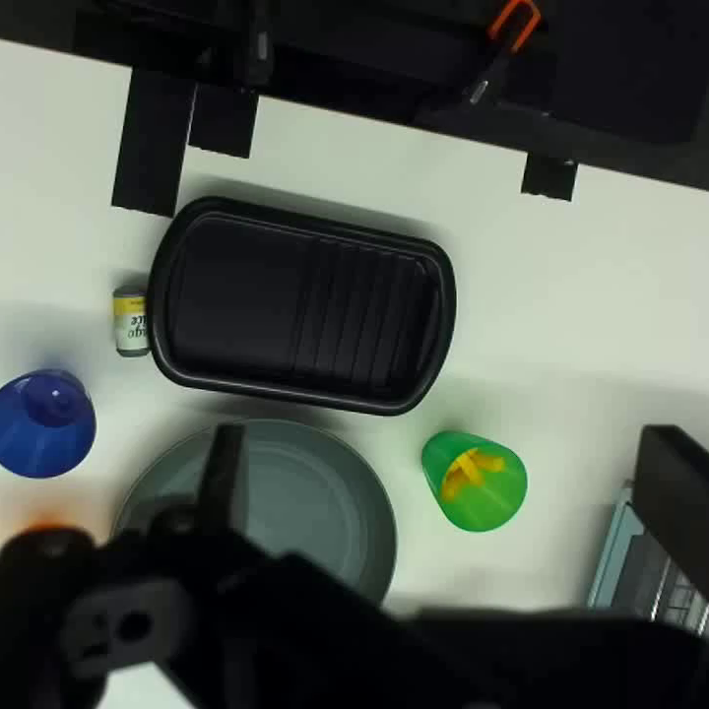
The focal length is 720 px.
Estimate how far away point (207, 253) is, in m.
0.599
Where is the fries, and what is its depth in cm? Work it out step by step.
Location: (471, 471)
Endpoints: (442, 485), (500, 456)
Size in pixels = √((500 - 442)² + (485 - 456)²) = 65 px
Real size ≈ 5.5 cm
Depth = focal length × real size / size in pixels = 720 × 5.5 / 65 = 60.9 cm
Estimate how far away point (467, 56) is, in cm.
57.5
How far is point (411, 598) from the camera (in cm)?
69.9
